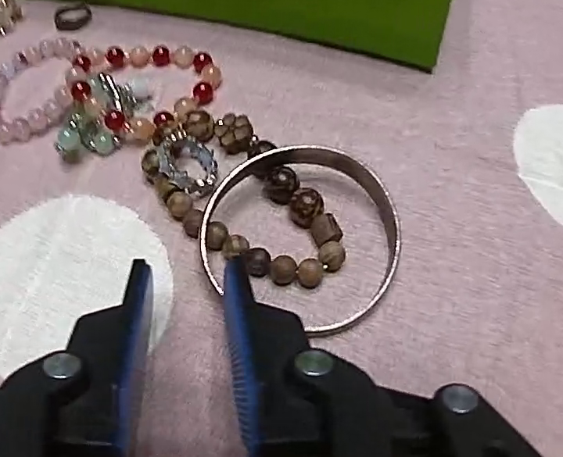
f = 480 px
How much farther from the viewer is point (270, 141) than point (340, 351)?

About 3.6 centimeters

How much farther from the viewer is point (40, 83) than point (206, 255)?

About 4.1 centimeters

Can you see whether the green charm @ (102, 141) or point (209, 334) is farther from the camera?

The green charm @ (102, 141)

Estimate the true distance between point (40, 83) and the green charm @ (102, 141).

About 5.5 centimeters

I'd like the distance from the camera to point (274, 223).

About 15.5 centimeters

